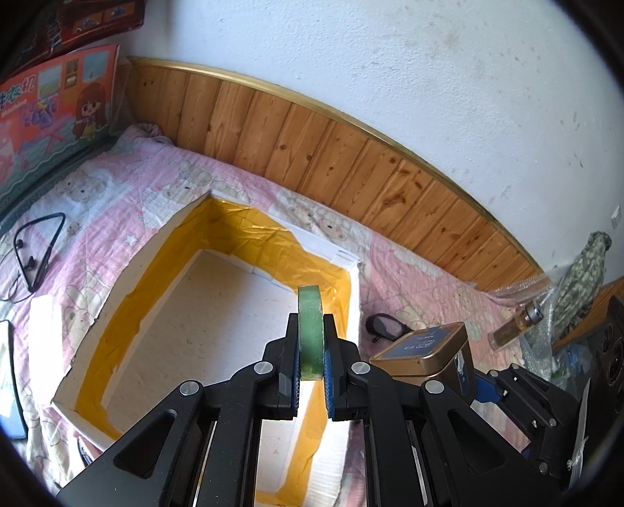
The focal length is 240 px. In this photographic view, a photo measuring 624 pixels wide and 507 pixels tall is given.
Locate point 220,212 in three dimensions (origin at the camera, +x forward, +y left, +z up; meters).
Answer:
(0.304, 0.119, 0.061)

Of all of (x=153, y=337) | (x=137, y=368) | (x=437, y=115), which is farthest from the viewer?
(x=437, y=115)

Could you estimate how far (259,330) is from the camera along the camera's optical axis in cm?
31.6

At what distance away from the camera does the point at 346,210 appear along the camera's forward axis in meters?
0.598

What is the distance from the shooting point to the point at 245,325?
1.025ft

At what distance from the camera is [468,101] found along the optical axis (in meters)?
0.355

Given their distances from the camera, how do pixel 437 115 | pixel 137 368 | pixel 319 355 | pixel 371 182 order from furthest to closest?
pixel 371 182, pixel 437 115, pixel 137 368, pixel 319 355

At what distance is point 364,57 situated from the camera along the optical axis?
351 mm

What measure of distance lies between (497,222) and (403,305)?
402mm

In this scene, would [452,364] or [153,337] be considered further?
[153,337]

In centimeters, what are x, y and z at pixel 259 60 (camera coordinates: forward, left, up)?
(37.9, 10.5, 42.3)

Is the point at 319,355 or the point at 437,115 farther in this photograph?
the point at 437,115

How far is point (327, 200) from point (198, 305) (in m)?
0.406

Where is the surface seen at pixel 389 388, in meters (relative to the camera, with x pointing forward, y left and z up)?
(0.067, -0.026, -0.042)

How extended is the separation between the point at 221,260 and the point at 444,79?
1.850ft

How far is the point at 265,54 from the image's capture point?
1.210 feet

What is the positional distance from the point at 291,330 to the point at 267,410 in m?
0.038

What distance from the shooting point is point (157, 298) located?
10.01 inches

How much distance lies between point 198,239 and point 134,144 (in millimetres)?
398

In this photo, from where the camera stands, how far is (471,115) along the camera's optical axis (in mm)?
374

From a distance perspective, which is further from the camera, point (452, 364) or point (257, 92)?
point (257, 92)

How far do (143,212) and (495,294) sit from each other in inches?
41.74

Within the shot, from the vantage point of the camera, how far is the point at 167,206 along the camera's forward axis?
1.277 feet
